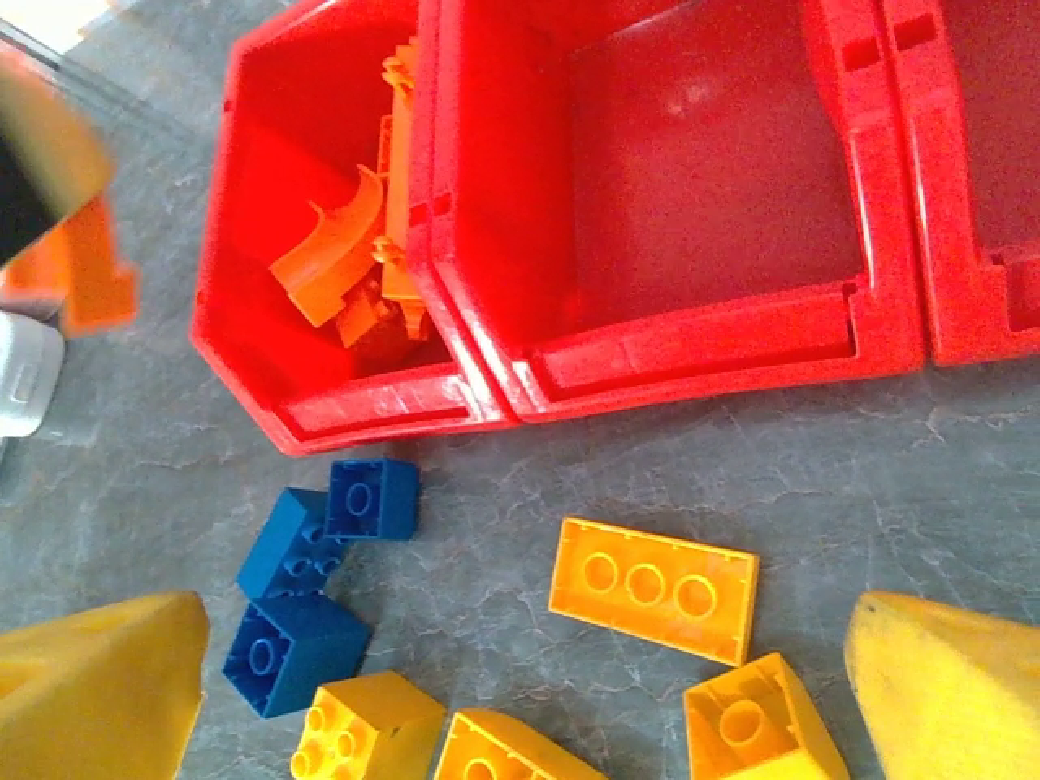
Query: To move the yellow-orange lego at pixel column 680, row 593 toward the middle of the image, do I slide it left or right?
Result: left
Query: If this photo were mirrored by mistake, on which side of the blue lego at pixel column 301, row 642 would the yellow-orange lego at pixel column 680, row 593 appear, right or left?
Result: left
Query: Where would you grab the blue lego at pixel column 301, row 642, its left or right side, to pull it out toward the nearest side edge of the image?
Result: left
